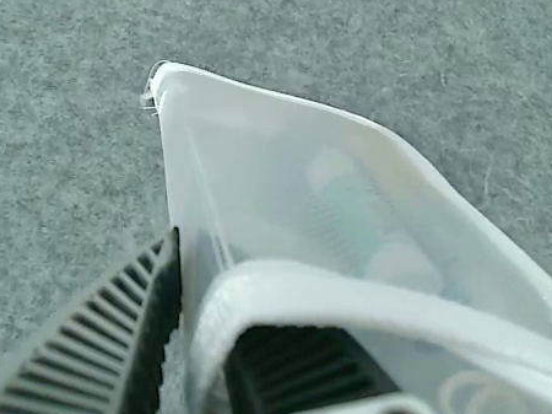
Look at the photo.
Which is closer to the camera if you compare the surface at (179, 404) and the surface at (398, 118)?
=> surface at (179, 404)
How far off is the surface at (44, 140) from whoever took this picture in meters? No need to be exact. Leave out the unit.
=> 0.26
So how far away from us is the surface at (204, 74) in this picture in meters? No need to be exact. Leave out the unit.
=> 0.28
